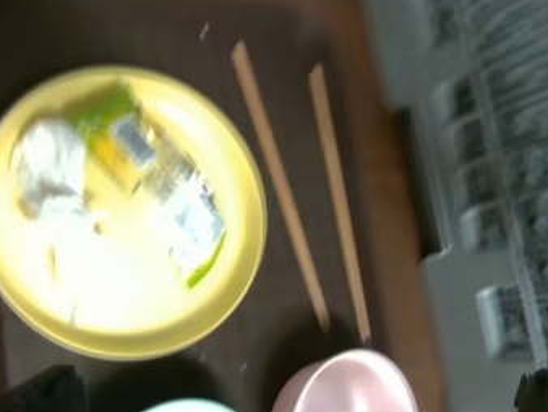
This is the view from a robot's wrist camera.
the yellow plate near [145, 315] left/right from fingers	left by 4.0 inches
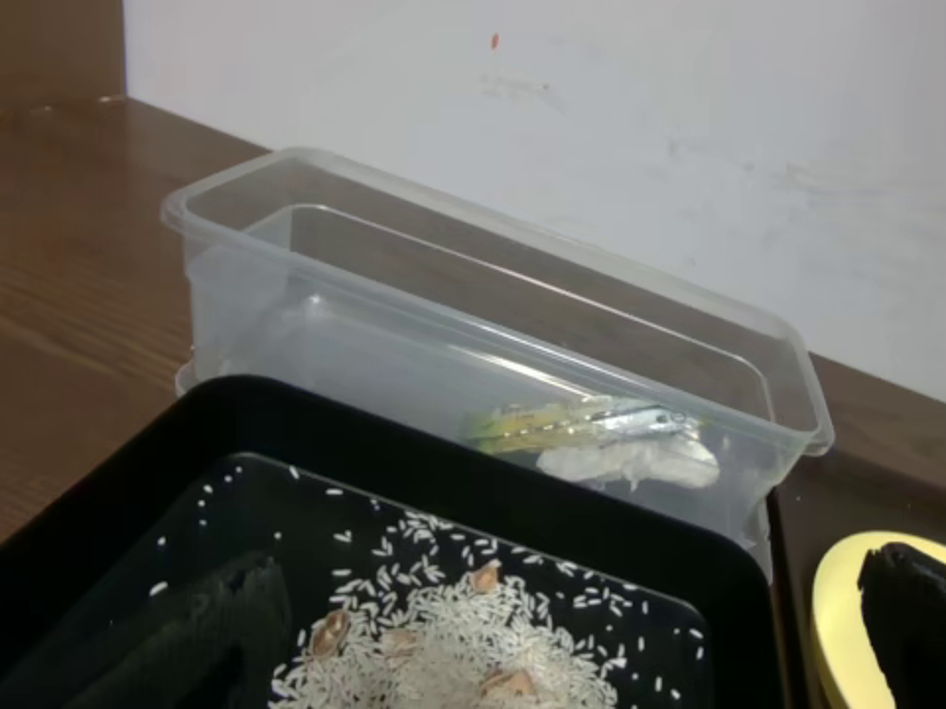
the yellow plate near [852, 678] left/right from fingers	right by 5.2 inches
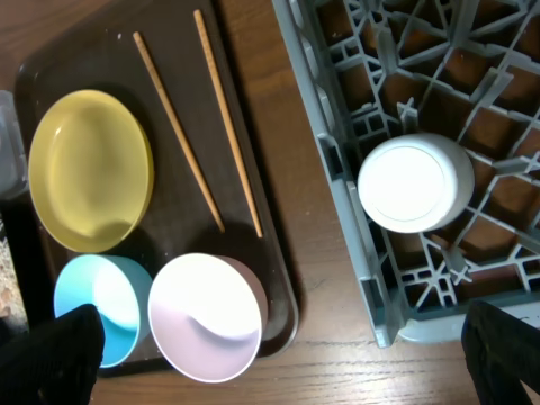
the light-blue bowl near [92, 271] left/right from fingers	left by 8.2 inches
